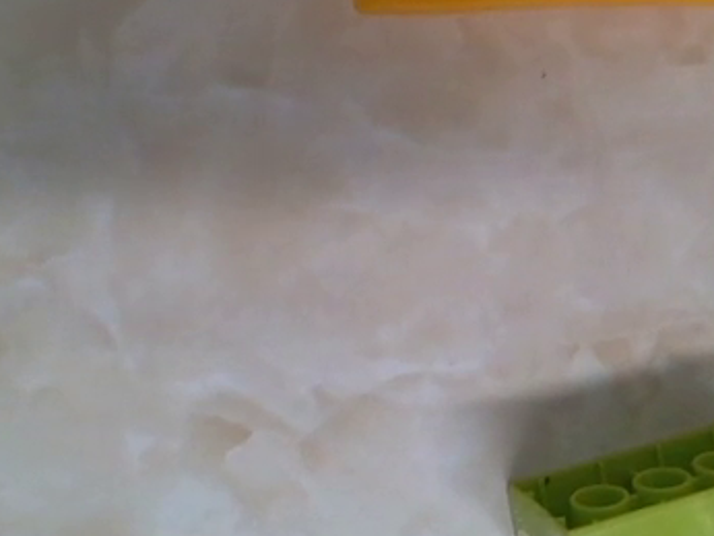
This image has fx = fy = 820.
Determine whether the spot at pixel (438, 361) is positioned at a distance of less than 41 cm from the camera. Yes
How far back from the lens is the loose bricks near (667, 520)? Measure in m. 0.171 m
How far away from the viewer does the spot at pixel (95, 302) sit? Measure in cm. 17.5 cm
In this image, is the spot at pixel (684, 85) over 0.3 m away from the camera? No
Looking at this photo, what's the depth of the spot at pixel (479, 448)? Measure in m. 0.195 m
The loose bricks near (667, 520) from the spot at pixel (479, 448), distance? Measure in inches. 1.8 in
